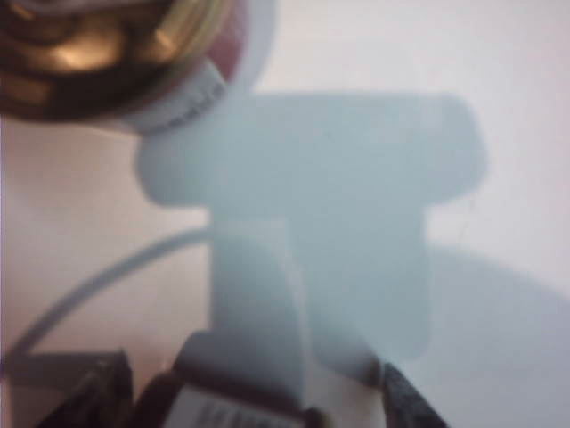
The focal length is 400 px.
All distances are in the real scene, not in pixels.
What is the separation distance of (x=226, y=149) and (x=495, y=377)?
92 millimetres

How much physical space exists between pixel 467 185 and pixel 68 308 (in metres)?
0.104

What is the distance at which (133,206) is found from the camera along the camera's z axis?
0.324 ft

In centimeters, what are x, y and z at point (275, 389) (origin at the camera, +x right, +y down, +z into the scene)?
(-0.4, 4.6, 10.6)

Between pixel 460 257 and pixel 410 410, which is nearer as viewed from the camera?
pixel 410 410

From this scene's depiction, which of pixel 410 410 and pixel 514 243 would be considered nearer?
pixel 410 410

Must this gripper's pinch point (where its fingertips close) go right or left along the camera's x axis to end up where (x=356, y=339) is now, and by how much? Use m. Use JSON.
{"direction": "right", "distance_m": 0.026}

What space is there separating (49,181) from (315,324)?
2.91 inches

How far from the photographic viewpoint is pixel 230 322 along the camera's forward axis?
10.3cm

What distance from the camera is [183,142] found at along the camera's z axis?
0.318 feet

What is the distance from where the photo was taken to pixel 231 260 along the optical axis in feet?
0.332

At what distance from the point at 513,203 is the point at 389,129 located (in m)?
0.036

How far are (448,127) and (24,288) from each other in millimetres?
111

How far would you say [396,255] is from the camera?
0.336 ft

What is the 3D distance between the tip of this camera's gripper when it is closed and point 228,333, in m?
0.012

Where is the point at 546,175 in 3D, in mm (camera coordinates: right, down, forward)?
(64, -9, 101)

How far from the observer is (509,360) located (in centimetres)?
10.7

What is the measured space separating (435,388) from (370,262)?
1.51 inches

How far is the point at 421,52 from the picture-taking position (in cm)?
9.7

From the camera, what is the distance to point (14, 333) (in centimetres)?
10.2

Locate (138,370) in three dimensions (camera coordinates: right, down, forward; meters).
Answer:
(-0.039, 0.040, 0.103)

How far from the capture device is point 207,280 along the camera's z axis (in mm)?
102

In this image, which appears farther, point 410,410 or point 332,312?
point 332,312

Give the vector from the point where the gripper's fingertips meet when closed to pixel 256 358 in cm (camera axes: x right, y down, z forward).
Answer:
(0.0, 0.0, 0.8)
